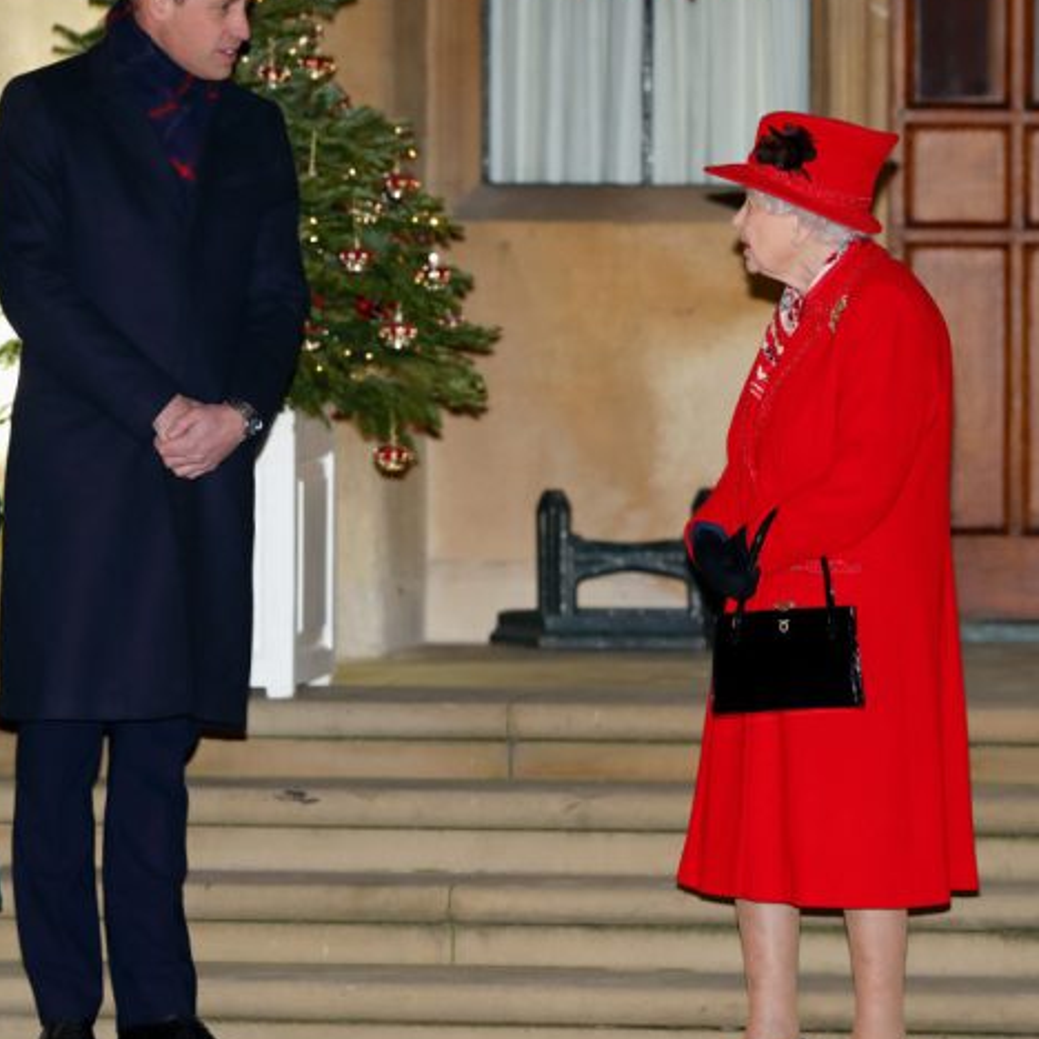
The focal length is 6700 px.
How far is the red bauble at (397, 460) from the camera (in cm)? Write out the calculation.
Edge pixels: (372, 460), (416, 460)
True span ≈ 12.1 cm
Apparent span = 416 - 372 = 44 px
Depth = focal length × true span / apparent span = 6700 × 12.1 / 44 = 1842.5 cm
